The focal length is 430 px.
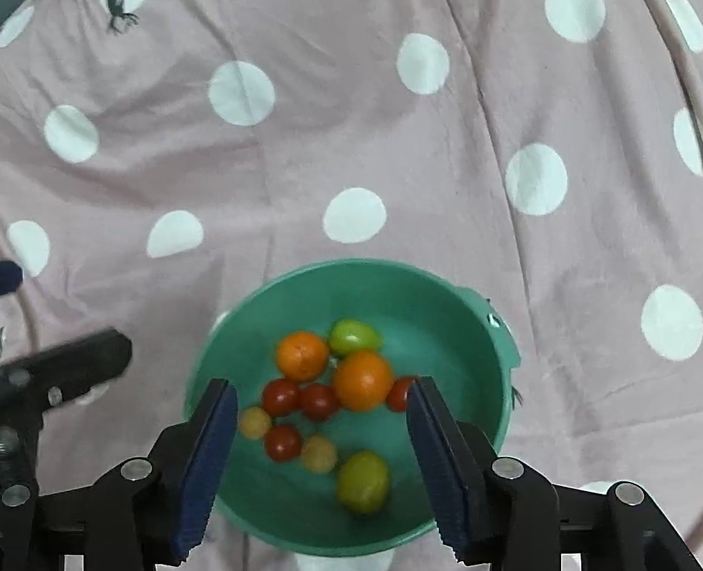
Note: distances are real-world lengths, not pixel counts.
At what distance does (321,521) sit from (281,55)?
40.8 centimetres

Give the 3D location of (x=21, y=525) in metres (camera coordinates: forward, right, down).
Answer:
(0.050, -0.058, 0.044)

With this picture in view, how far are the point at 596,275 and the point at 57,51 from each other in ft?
1.979

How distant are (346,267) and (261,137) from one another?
0.664 feet

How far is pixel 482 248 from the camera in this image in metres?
0.412

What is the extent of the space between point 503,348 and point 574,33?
0.331 meters

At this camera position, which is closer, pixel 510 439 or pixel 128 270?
pixel 510 439

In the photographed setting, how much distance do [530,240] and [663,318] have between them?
0.500 ft

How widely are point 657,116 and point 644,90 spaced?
2.9cm

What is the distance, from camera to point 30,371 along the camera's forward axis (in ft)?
0.318

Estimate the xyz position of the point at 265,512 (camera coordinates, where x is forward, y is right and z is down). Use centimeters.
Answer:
(24.1, -5.3, 14.5)

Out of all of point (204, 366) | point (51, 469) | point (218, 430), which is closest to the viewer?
point (218, 430)

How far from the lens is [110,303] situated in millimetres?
426

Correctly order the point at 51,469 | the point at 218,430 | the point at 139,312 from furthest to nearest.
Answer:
1. the point at 139,312
2. the point at 51,469
3. the point at 218,430

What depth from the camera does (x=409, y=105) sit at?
0.440 m

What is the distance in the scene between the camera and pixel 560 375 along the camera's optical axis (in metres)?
0.330

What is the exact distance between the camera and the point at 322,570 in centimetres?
24.5

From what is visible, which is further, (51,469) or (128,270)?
(128,270)

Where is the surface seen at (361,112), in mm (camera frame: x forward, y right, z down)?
(437, 13, -187)

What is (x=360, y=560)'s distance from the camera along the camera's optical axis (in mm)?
247

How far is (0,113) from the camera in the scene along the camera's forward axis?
13.95 inches

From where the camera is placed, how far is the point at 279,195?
46.6 centimetres
